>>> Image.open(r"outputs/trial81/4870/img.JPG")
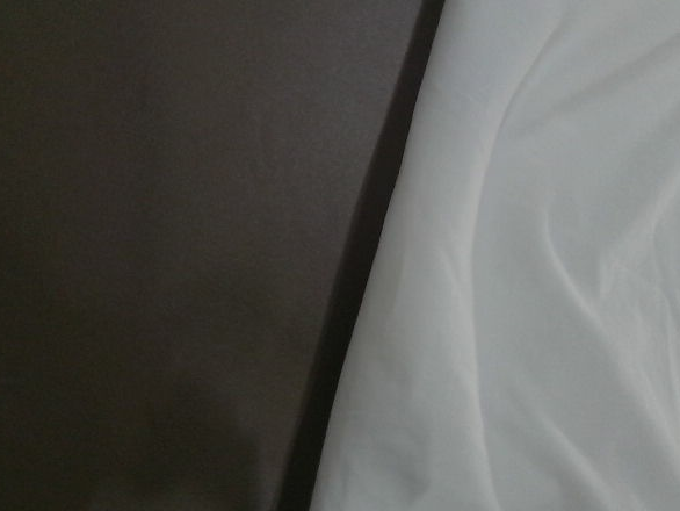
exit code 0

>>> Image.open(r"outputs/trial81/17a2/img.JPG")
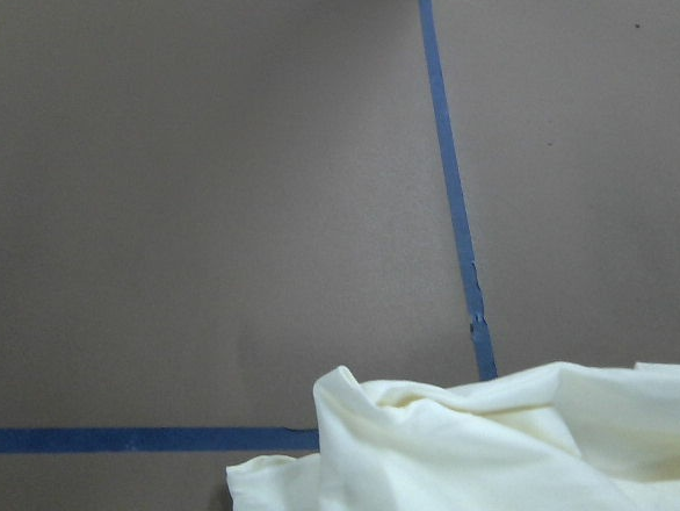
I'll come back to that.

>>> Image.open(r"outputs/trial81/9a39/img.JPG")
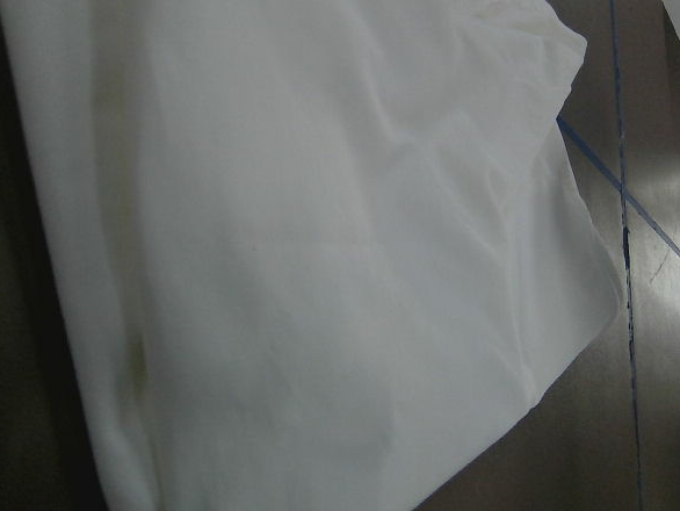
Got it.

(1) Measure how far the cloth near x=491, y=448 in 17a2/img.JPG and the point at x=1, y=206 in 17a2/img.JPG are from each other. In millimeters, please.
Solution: 254 millimeters
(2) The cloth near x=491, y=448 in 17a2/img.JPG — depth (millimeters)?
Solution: 230 millimeters
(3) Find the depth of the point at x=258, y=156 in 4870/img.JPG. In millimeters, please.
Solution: 172 millimeters
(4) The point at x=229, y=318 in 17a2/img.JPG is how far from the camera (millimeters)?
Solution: 258 millimeters
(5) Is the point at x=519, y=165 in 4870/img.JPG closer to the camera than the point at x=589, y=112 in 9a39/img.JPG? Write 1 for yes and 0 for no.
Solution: 1
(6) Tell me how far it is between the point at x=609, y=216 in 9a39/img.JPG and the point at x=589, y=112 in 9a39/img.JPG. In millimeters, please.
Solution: 91 millimeters
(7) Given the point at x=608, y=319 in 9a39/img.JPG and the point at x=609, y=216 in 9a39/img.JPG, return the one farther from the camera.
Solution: The point at x=609, y=216 in 9a39/img.JPG
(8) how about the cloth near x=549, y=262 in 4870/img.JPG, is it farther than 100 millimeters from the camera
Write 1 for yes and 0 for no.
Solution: 1
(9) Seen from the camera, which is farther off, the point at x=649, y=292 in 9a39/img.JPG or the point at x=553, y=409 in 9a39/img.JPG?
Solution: The point at x=649, y=292 in 9a39/img.JPG
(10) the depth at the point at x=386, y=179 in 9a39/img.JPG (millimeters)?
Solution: 214 millimeters
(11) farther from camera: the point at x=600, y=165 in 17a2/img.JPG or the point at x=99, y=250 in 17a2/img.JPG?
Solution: The point at x=600, y=165 in 17a2/img.JPG
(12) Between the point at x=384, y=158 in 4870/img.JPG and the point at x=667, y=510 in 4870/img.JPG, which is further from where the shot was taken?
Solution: The point at x=667, y=510 in 4870/img.JPG
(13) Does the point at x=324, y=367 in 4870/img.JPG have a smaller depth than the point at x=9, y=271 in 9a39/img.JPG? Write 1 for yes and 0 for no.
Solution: 0
